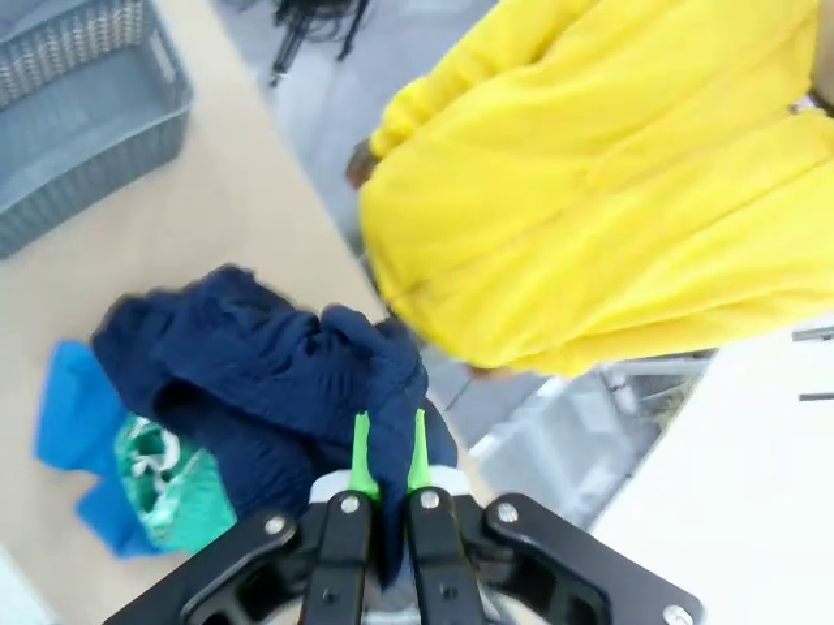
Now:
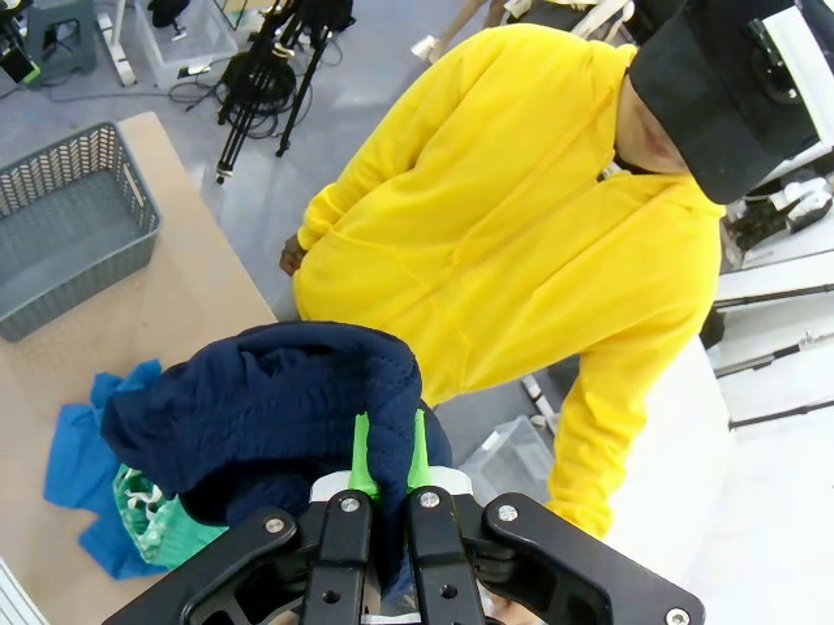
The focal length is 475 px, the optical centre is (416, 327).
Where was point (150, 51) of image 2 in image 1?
out of view
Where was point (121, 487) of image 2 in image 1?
[126, 448]
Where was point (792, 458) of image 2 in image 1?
out of view
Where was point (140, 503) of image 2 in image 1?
[148, 469]
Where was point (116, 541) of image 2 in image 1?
[121, 510]
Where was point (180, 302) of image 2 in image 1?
[216, 207]
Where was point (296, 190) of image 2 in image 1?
[358, 98]
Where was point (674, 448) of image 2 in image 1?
[751, 421]
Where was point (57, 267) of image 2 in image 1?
[62, 164]
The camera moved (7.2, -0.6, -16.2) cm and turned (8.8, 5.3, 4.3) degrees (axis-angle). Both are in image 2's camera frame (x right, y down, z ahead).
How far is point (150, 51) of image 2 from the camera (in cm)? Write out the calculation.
Same point in image 1: out of view, so can't triangulate
Depth by eye ≈ 158.6 cm
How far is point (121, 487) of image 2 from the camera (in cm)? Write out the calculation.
Same point in image 1: (126, 448)
Lens distortion: too large to triangulate
Depth by eye ≈ 51.1 cm
